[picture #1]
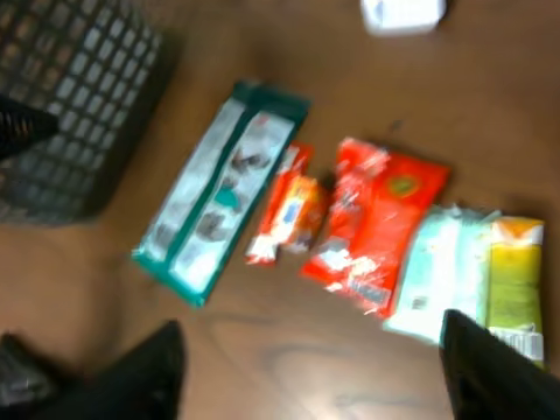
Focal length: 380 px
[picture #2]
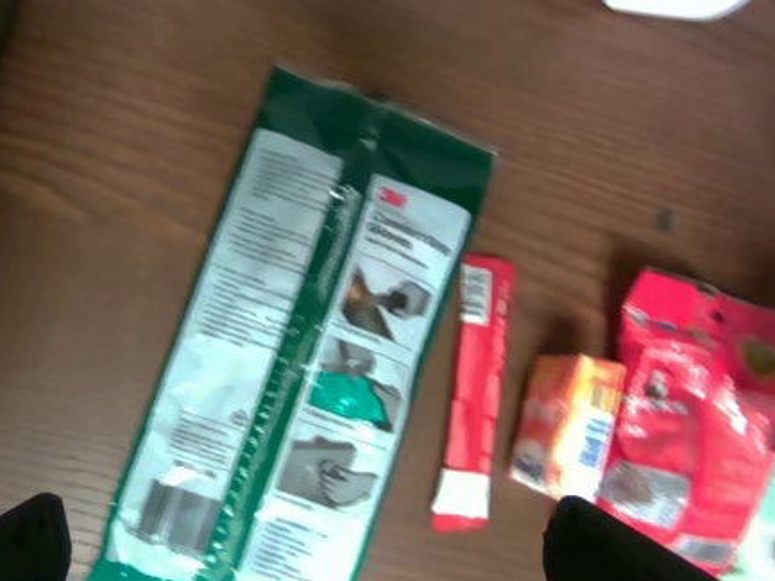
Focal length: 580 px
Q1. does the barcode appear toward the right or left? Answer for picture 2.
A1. left

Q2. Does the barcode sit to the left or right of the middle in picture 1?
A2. right

